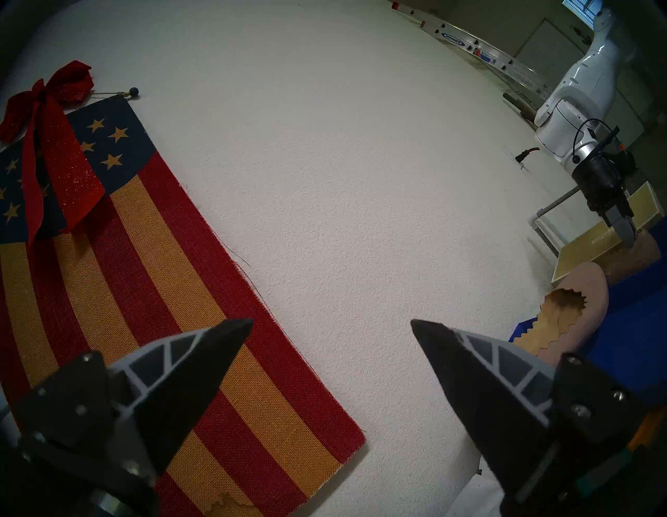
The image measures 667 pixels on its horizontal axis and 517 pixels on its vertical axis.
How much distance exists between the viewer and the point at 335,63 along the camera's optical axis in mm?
766

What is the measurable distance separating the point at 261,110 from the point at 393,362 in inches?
21.87

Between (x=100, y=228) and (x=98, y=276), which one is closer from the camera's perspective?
(x=98, y=276)

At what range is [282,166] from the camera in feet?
1.525

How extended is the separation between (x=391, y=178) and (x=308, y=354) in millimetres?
422

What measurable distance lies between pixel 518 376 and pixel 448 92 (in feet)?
4.318

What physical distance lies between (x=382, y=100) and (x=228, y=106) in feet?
1.579

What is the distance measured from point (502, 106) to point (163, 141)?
173.5cm

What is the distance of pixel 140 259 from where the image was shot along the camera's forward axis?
0.294 meters

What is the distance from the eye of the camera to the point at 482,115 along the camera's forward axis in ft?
3.444

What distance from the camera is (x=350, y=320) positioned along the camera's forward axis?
0.367m

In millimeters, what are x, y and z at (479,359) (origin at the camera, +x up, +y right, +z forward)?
(-30, 44, 70)

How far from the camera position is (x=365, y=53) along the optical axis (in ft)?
3.000

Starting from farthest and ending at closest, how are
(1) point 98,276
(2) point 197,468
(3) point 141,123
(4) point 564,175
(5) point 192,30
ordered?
(4) point 564,175, (5) point 192,30, (3) point 141,123, (1) point 98,276, (2) point 197,468

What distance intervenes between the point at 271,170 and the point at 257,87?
27.8 centimetres

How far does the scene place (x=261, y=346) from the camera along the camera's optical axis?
0.300 metres

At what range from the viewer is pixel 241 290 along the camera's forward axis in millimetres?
320

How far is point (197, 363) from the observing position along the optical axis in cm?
7.5

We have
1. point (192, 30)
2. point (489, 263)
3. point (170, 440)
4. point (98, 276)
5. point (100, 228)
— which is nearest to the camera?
point (170, 440)

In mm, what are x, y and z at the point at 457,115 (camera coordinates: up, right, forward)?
(558, 494, 921)

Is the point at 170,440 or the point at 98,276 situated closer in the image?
the point at 170,440

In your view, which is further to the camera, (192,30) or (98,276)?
(192,30)

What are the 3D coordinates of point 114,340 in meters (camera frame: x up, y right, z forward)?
(-0.092, -0.241, 0.243)
